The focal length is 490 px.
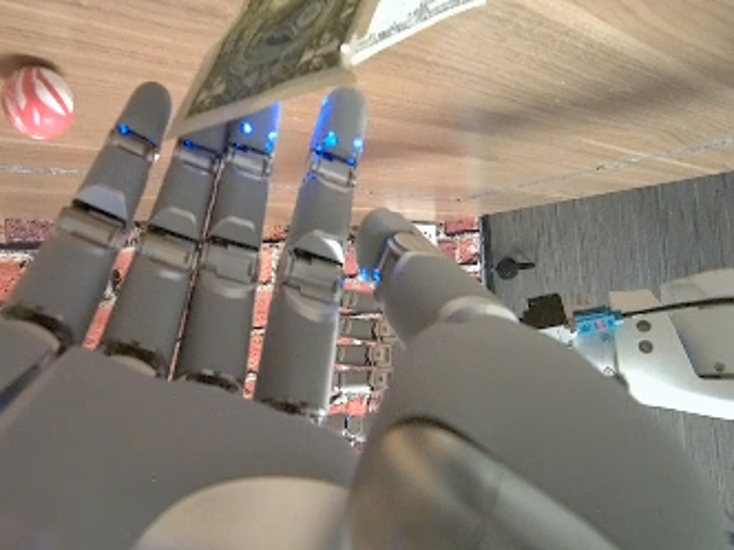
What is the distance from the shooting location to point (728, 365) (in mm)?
352

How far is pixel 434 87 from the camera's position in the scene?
0.32 meters

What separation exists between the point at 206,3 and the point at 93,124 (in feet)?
0.53

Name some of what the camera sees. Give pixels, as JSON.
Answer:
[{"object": "bill", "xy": [330, 7]}]

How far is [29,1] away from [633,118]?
0.44 meters

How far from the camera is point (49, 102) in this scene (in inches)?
8.31

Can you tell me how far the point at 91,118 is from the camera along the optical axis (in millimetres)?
289

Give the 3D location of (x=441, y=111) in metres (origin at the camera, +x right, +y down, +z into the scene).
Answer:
(0.049, -0.108, 0.366)

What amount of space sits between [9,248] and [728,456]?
2.20 metres

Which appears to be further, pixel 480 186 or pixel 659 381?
pixel 480 186

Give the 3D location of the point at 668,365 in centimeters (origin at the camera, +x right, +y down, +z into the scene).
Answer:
(18.7, 5.3, 35.9)

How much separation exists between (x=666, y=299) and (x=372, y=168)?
27.1 cm

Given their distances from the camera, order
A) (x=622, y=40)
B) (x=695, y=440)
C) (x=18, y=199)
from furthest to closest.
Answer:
(x=695, y=440) → (x=18, y=199) → (x=622, y=40)

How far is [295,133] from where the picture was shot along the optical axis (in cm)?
37.6

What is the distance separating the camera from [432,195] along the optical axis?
2.445ft

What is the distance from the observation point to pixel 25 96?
0.673ft

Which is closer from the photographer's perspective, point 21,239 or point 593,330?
point 593,330

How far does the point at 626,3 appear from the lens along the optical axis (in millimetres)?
246
